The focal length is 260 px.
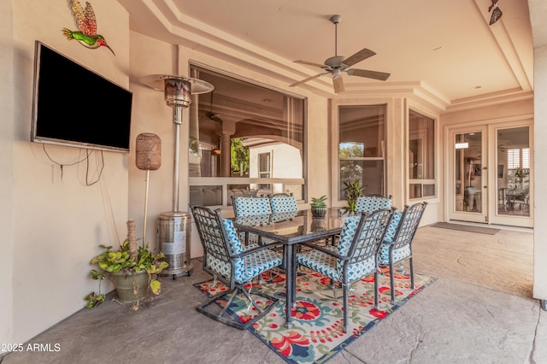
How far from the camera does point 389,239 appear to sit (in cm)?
275

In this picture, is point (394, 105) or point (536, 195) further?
point (394, 105)

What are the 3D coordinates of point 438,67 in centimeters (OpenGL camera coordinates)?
(285, 199, -452)

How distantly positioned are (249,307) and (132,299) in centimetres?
108

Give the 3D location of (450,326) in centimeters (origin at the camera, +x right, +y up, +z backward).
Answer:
(141, -115, -206)

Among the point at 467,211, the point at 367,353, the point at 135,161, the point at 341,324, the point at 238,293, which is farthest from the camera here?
the point at 467,211

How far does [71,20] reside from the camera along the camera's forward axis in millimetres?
2150

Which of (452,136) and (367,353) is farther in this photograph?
(452,136)

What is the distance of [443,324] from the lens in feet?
6.89

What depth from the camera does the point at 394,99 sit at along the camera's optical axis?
5.47 metres

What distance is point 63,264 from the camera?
6.88 ft

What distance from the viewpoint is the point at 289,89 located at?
488 centimetres

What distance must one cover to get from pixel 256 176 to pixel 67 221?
2.74 m

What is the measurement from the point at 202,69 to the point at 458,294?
4.18 metres

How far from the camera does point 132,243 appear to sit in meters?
2.38

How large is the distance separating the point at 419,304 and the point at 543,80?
244 centimetres

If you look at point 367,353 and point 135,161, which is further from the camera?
point 135,161

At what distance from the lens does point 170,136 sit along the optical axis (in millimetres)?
3412

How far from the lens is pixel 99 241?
95.7 inches

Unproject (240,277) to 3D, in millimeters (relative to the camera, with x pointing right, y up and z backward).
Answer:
(-256, -742, -2029)

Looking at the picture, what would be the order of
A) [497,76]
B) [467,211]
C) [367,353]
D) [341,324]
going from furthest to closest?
1. [467,211]
2. [497,76]
3. [341,324]
4. [367,353]

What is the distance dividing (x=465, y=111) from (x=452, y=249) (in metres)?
4.18

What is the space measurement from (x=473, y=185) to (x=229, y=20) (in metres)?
6.86
